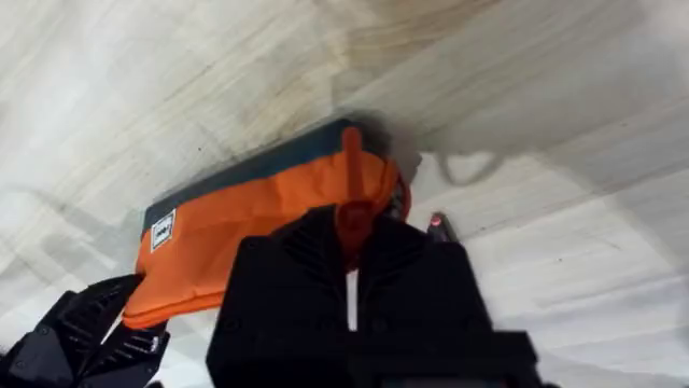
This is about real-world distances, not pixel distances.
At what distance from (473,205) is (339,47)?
134 millimetres

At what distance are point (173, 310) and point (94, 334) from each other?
103 millimetres

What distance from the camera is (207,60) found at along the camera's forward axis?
0.238m

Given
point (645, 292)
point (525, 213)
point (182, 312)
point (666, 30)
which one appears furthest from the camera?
point (645, 292)

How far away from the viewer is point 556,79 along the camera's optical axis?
0.668 ft

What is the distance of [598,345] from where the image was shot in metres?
0.328

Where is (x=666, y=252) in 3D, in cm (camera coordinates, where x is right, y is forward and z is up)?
(20.7, 25.6, -4.2)

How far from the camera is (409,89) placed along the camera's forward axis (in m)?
0.223

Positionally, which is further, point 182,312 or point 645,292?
point 645,292

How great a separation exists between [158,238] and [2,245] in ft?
0.935

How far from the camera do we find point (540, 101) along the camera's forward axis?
0.212 metres

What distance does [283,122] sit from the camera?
0.254 meters

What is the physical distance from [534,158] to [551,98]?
3.9cm

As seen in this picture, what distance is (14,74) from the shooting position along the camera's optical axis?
10.84 inches

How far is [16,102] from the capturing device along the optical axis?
292 millimetres

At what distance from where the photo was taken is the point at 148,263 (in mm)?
279

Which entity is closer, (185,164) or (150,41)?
(150,41)

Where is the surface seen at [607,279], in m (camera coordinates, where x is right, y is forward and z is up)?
(0.185, 0.281, -0.065)

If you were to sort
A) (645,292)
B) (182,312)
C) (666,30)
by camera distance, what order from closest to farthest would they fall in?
(666,30) → (182,312) → (645,292)

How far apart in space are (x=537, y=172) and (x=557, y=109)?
42 millimetres

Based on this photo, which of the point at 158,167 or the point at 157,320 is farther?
the point at 158,167

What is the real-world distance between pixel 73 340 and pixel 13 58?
200 millimetres

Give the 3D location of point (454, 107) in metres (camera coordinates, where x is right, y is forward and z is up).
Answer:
(0.060, 0.224, 0.046)
